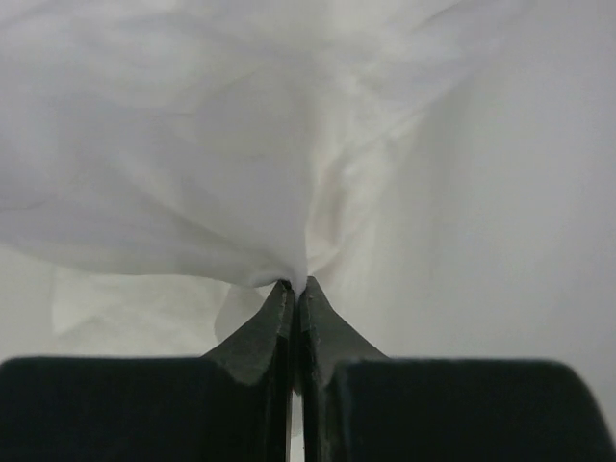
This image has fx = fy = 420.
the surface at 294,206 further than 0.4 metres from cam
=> No.
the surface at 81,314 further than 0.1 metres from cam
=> Yes.
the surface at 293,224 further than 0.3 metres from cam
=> No.
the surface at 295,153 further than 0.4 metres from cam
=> No.
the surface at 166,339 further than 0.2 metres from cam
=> Yes.
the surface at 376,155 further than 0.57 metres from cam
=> No.
